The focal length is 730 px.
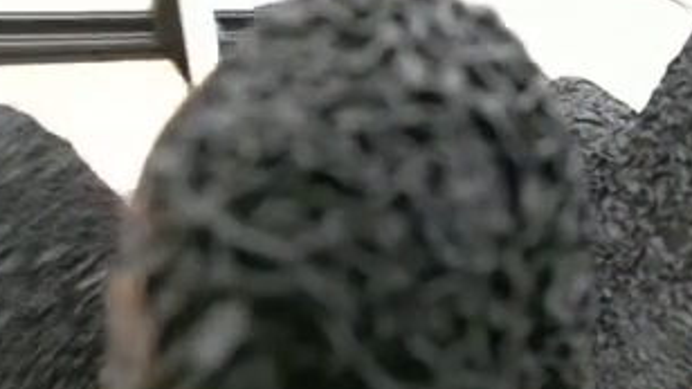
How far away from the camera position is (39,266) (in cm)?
8.4

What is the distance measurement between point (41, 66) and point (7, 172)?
2.220ft

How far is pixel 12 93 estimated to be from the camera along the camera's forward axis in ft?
2.187

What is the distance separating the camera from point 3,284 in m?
0.084

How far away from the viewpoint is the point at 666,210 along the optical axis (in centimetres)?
7.2

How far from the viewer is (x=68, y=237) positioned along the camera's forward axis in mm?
86

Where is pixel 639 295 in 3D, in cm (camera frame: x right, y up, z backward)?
(3.0, -1.0, -7.2)

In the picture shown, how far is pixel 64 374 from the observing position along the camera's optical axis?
83 millimetres

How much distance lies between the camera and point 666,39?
3690 mm

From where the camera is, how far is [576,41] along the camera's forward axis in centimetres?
341.0

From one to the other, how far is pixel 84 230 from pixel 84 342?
0.041 ft

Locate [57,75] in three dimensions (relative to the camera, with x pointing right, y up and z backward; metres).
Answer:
(-0.260, 0.109, -0.699)

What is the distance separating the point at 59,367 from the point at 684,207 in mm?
69
